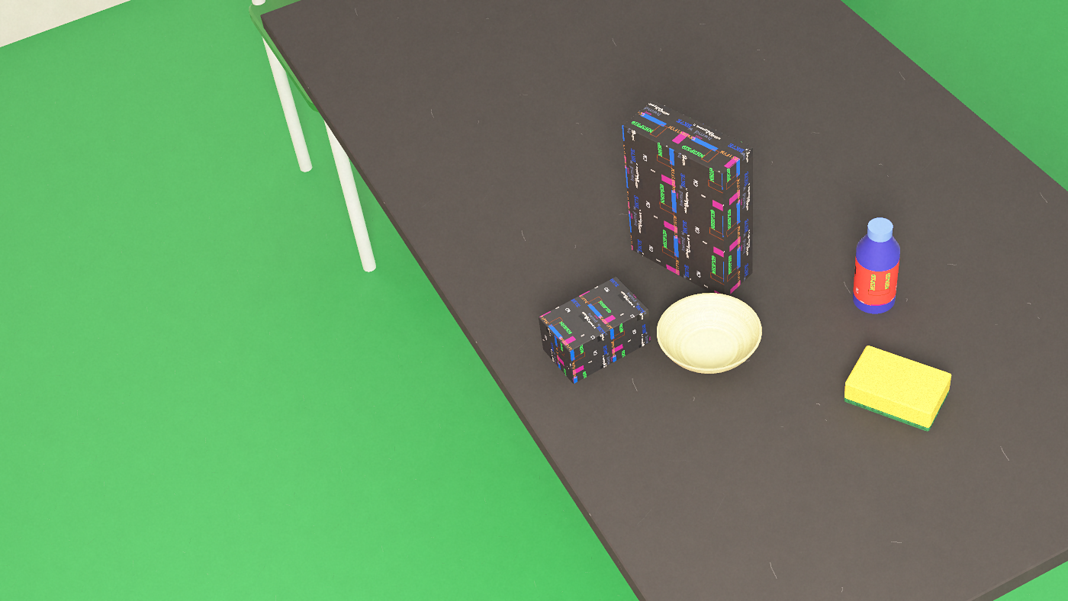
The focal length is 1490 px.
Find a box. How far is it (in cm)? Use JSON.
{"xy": [595, 329], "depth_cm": 185.0}
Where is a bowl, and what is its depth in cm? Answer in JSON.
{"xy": [709, 332], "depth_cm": 190.6}
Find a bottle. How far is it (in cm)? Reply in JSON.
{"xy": [876, 268], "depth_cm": 184.6}
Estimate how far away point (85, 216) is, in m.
3.38
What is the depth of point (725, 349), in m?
1.88
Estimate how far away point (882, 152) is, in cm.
211.1
